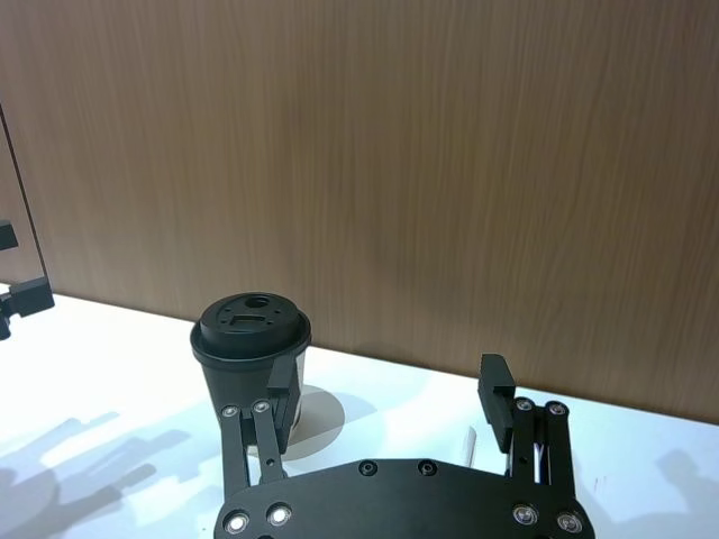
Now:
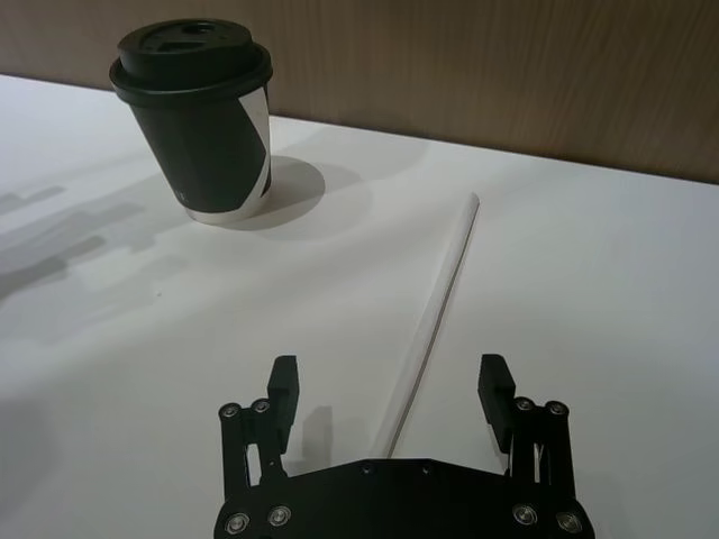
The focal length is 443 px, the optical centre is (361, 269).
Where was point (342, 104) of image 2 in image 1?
[356, 338]
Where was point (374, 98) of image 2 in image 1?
[383, 335]
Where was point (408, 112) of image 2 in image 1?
[411, 347]
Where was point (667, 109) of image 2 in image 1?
[618, 355]
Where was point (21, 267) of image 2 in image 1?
[80, 497]
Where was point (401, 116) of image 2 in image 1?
[406, 349]
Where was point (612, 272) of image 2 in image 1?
[597, 504]
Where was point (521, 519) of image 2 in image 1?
on the gripper
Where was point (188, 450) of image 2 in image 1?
out of view
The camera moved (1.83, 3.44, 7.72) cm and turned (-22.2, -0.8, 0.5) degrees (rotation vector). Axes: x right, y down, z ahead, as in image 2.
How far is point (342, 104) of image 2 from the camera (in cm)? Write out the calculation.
Same point in image 1: (356, 338)
Lens distortion: small
Without the rotation = (356, 338) rotated by (22.2, 0.8, -0.5) degrees = (362, 164)
Shift in y = 164 - 104 = 60 px
Pixels from centre = 164 - 269 = -105 px
Depth = (focal length * move down - pixels from centre * move ahead) / shift = (443 * 3.44 - (-105) * 7.72) / 60 = (1523.92 - (-810.6)) / 60 = 2334.52 / 60 = 38.9 cm
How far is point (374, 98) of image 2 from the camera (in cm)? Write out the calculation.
Same point in image 1: (383, 335)
Lens distortion: small
Without the rotation = (383, 335) rotated by (22.2, 0.8, -0.5) degrees = (390, 161)
Shift in y = 161 - 98 = 63 px
Pixels from centre = 161 - 269 = -108 px
Depth = (focal length * move down - pixels from centre * move ahead) / shift = (443 * 3.44 - (-108) * 7.72) / 63 = (1523.92 - (-833.76)) / 63 = 2357.68 / 63 = 37.4 cm
